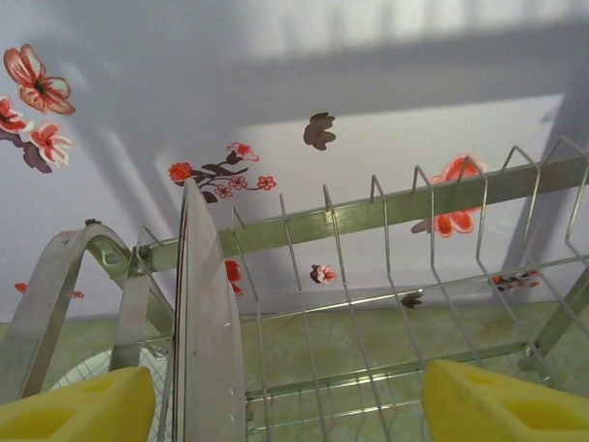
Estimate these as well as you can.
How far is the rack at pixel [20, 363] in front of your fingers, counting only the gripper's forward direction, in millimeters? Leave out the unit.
46
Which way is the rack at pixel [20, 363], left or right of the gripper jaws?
left
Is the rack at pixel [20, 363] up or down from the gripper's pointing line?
down
